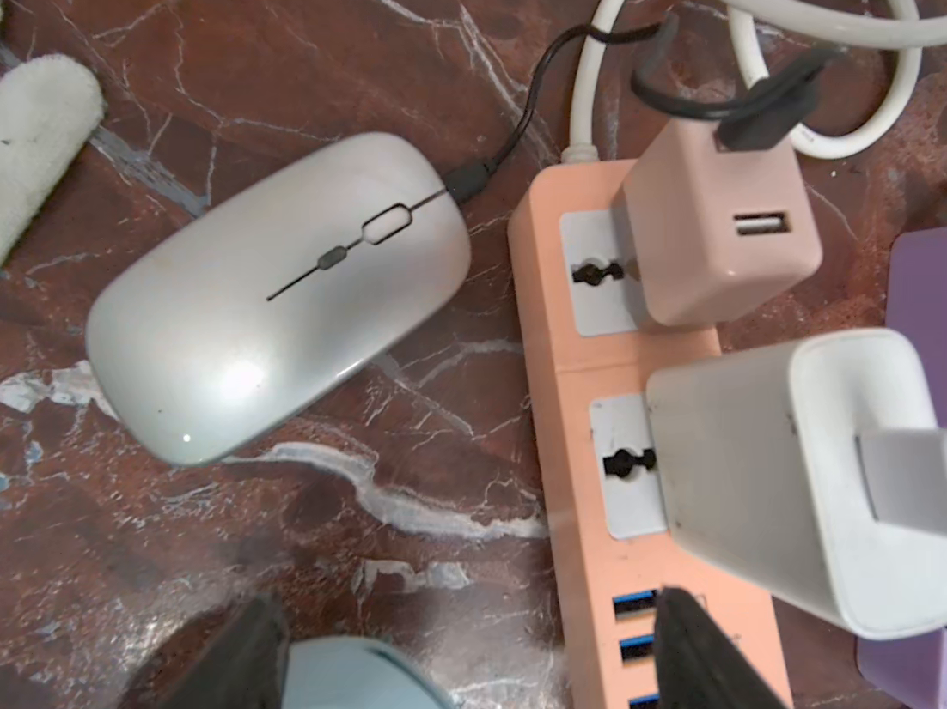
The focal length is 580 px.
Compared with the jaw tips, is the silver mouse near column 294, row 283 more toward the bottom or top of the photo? Top.
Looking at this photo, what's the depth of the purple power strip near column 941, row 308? Approximately 204 millimeters.
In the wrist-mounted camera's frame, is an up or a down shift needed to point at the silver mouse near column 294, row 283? Up.
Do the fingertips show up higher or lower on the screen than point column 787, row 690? Higher.
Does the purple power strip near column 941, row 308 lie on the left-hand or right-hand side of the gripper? Right.
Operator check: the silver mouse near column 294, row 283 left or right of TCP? Left.
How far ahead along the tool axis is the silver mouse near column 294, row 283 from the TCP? Approximately 79 millimeters.
